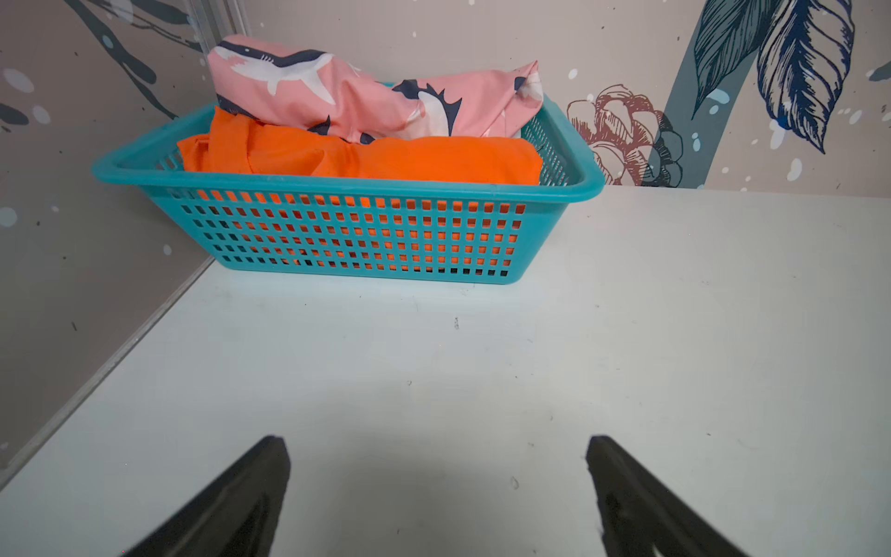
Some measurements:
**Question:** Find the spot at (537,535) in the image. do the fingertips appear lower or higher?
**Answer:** The fingertips are higher in the image.

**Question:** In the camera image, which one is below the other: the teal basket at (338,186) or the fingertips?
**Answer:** The fingertips appear below the teal basket at (338,186) in the camera image.

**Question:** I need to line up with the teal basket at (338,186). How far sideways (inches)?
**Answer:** Close to 2.6 in to the left.

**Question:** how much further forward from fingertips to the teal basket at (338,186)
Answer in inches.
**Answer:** 5.4 in along the approach axis.

